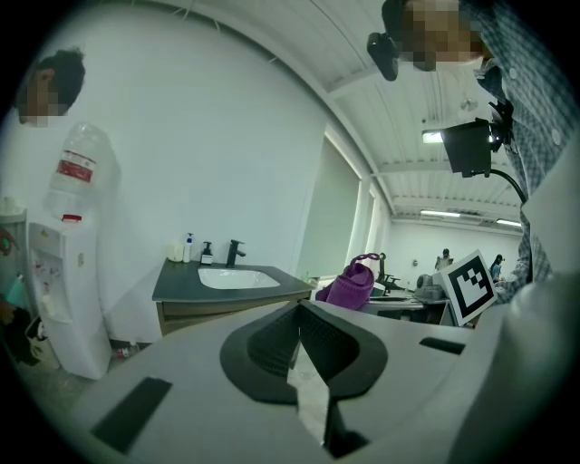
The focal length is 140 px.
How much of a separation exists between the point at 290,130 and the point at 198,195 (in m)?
1.023

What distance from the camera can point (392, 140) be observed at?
5.835ft

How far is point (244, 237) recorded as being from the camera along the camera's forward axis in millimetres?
990

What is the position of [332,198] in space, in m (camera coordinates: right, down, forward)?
(0.564, -0.490, 1.935)

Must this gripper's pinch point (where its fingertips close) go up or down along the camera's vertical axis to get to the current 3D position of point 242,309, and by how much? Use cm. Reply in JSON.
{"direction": "down", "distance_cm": 28.2}

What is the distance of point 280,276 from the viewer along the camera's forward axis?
95.1 cm

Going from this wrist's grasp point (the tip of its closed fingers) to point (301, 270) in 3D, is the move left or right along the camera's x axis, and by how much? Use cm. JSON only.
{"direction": "right", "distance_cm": 8.7}

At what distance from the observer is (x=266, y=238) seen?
1.125 m

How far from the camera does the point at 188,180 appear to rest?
696 mm

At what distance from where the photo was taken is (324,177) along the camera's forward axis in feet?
5.810

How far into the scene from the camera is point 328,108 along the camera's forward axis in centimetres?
152.0

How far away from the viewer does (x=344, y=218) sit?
2271mm

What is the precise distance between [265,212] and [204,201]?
1.540 feet

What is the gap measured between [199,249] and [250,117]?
1066 millimetres

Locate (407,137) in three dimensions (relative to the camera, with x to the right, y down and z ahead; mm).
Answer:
(1842, -1529, 1571)

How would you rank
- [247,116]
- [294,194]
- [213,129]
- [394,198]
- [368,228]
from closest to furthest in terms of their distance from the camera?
[213,129], [247,116], [294,194], [368,228], [394,198]

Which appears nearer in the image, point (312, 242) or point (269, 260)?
point (269, 260)

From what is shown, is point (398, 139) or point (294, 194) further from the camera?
point (398, 139)

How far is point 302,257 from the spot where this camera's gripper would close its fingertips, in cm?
154.6

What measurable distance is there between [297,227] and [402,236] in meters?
4.442

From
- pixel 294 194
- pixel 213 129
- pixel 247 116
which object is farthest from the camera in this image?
pixel 294 194

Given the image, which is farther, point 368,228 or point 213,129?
point 368,228

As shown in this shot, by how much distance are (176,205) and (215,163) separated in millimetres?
366

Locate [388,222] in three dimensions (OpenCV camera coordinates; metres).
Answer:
(3.147, -0.296, 4.025)

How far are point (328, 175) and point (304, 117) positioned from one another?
0.833 meters

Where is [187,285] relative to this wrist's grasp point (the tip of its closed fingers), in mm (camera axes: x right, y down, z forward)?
(-447, 172, 350)

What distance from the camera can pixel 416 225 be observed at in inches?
145.57
